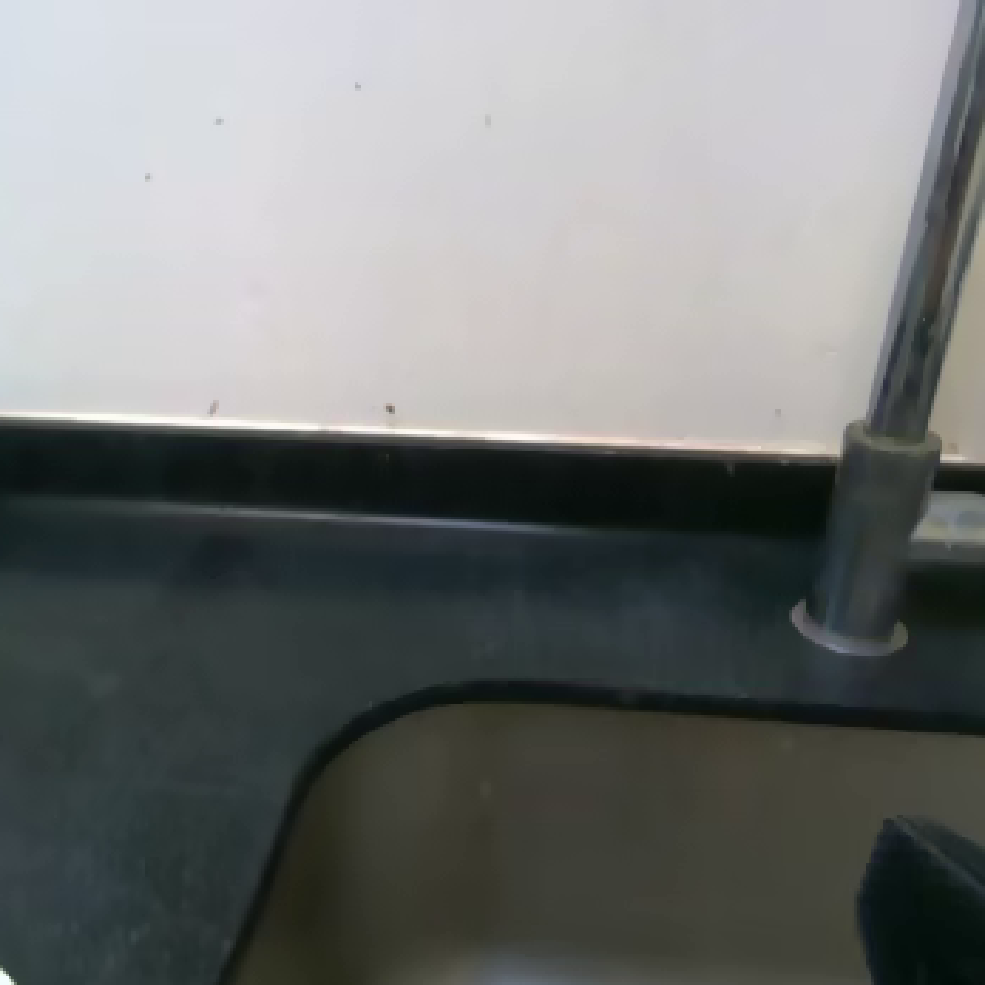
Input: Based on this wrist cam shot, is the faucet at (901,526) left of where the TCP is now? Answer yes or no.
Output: no
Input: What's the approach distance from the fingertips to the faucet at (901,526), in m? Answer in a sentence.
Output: The remaining forward travel before the fingers are even with the faucet at (901,526) is 0.266 metres.
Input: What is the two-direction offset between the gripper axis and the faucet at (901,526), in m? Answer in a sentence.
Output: To center the faucet at (901,526) on the tool axis, the gripper moves 0.194 metres right and 0.105 metres down.
